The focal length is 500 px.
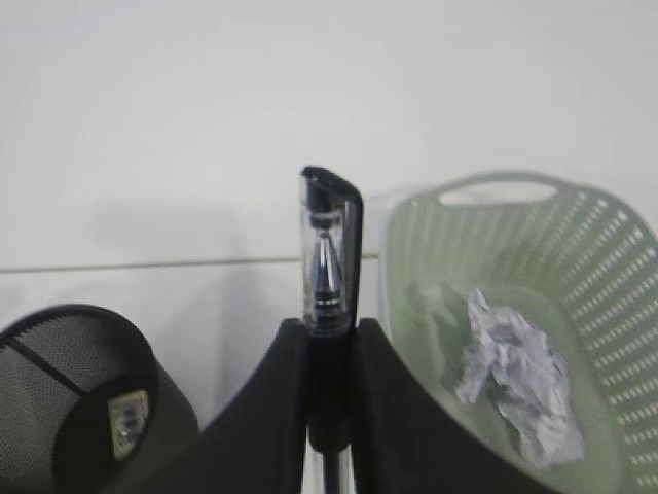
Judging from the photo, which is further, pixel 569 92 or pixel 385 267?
pixel 569 92

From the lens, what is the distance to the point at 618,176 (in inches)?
15.97

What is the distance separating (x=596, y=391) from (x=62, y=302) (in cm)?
34.3

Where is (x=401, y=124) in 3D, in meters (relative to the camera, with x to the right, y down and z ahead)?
(0.060, -0.087, 0.429)

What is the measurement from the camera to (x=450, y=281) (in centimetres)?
34.3

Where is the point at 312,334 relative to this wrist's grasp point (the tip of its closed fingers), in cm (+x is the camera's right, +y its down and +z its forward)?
(-0.3, -0.3, -1.5)

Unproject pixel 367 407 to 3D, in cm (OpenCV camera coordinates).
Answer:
(0.6, 2.9, 8.1)

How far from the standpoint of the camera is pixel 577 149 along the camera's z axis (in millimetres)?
419

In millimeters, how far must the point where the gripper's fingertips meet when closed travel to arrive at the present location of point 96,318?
153

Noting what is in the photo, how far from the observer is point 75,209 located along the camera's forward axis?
1.225ft

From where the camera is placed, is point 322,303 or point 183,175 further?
point 183,175

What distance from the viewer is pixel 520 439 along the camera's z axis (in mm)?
284

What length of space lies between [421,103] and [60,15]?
1.145ft

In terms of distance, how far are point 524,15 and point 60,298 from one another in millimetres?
481

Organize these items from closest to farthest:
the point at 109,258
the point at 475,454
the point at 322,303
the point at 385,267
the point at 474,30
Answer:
the point at 475,454 < the point at 322,303 < the point at 385,267 < the point at 109,258 < the point at 474,30

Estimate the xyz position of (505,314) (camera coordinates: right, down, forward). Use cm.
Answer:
(10.2, 5.1, 29.7)

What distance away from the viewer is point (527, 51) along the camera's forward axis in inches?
18.81

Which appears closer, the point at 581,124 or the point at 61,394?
the point at 61,394

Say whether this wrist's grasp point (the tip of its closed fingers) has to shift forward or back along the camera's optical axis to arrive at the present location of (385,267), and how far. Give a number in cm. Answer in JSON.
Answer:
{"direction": "forward", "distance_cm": 14.0}

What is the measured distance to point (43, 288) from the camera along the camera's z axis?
1.114 feet

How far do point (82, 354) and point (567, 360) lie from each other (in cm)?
28.5

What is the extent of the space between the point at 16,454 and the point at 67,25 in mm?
389

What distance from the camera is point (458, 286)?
34.5cm

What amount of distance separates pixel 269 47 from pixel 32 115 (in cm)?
21.0

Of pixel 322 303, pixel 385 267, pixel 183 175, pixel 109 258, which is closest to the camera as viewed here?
pixel 322 303

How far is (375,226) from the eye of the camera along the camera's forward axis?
37.6cm

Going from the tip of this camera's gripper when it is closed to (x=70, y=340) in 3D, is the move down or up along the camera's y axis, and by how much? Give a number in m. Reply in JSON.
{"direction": "down", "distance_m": 0.029}
